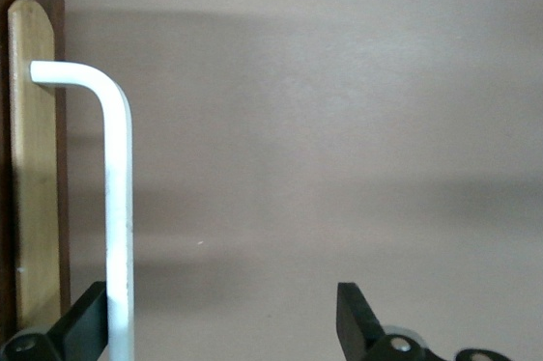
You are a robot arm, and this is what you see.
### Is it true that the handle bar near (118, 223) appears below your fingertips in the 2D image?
no

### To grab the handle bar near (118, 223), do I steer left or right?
left

